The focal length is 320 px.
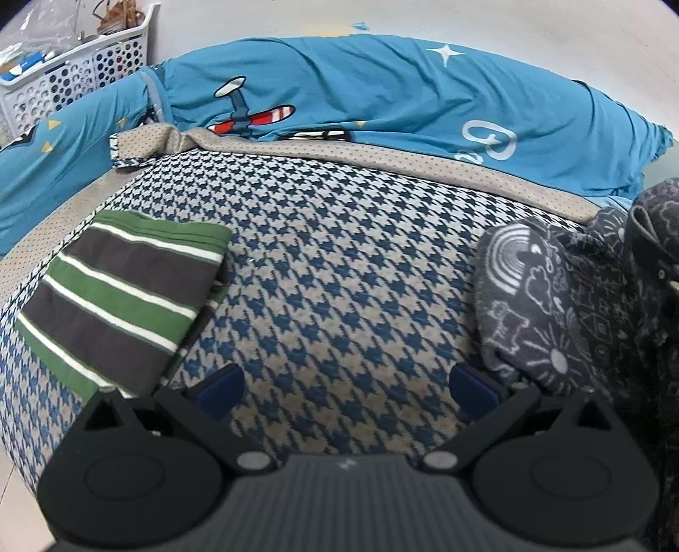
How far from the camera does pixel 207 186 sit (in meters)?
0.368

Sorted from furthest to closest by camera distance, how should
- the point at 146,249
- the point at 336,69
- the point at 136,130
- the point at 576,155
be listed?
the point at 136,130
the point at 336,69
the point at 576,155
the point at 146,249

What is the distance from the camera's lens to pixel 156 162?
44.3 centimetres

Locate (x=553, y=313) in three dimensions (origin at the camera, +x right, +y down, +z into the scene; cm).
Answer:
(15.1, 1.5, 19.6)

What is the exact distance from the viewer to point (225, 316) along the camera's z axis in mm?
239

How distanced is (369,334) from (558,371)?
5.45 inches

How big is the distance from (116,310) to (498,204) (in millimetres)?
410

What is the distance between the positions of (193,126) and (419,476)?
61.0 cm

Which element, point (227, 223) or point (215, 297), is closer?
point (215, 297)

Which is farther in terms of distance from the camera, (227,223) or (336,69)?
(336,69)

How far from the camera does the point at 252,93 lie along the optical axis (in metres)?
0.415

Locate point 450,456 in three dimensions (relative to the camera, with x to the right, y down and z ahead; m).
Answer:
(0.023, 0.037, 0.062)

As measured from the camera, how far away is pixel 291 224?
30.8cm

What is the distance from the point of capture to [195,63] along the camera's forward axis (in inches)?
15.93

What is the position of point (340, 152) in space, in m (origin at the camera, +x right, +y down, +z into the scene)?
(-0.009, -0.187, 0.394)

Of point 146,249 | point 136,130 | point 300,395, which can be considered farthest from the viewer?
point 136,130

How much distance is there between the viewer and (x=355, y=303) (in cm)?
25.3

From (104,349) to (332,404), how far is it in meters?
0.176

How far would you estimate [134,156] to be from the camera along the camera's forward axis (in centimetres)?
40.6

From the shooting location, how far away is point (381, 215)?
0.323m

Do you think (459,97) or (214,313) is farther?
(459,97)

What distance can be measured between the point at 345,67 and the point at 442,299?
0.341m

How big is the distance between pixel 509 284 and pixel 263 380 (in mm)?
187
